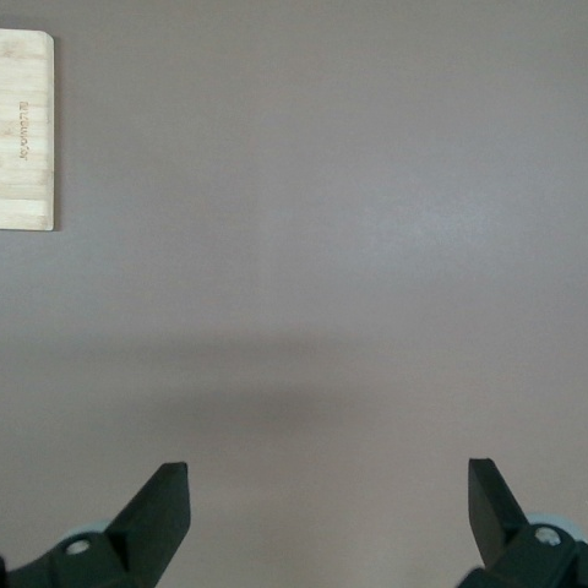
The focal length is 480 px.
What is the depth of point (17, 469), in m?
0.615
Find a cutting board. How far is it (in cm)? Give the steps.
Location: (7, 61)
Edges: (9, 31), (9, 228)
Size in pixels = 228 − 31 = 197 px
Physical size ≈ 23.5 cm
Distance = focal length × physical size ÷ size in pixels = 480 × 23.5 ÷ 197 = 57.3 cm
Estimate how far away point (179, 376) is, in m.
0.611
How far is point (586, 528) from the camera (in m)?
0.633
